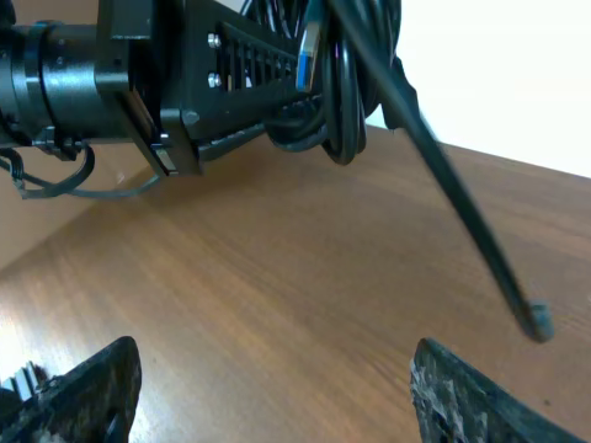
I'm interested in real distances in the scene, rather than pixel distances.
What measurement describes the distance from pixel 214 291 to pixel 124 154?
520 millimetres

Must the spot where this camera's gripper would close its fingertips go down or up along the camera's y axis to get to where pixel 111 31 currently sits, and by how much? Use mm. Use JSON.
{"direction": "up", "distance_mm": 106}

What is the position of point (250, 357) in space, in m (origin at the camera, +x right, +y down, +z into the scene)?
(-0.061, 0.181, 0.531)

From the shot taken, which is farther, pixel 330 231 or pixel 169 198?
pixel 169 198

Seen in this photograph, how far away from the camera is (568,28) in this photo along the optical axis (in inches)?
19.34

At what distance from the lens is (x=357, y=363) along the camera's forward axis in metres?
0.485

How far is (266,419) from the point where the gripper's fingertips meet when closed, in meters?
0.421

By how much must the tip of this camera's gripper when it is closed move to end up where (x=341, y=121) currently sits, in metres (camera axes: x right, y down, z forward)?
(0.023, -0.074, 0.062)

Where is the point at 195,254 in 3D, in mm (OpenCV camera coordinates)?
(-181, 59, 710)

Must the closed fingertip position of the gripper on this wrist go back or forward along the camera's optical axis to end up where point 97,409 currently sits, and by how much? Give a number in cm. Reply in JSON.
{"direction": "back", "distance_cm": 2.3}

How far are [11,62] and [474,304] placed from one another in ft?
1.666

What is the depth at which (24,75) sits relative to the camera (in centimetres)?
16.2

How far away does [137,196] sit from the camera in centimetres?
91.5

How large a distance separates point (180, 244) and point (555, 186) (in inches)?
24.39

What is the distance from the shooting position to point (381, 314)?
1.719ft

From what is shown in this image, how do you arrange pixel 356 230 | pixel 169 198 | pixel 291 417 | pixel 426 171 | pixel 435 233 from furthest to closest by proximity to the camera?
pixel 169 198 > pixel 426 171 > pixel 356 230 > pixel 435 233 > pixel 291 417

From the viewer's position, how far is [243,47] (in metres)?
0.190

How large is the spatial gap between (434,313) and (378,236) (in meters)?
0.153

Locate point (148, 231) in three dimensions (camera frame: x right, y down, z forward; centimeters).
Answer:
(-30.1, 2.1, 80.1)

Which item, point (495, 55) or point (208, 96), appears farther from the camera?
point (495, 55)

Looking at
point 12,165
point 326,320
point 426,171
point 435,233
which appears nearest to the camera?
point 12,165

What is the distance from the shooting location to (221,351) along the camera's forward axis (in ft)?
1.801

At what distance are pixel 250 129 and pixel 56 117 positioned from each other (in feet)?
0.290

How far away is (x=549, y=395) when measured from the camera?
1.340 ft

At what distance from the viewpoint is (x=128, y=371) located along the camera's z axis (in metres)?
0.086

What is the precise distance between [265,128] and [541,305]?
16.35 inches

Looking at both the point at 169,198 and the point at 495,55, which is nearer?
the point at 495,55
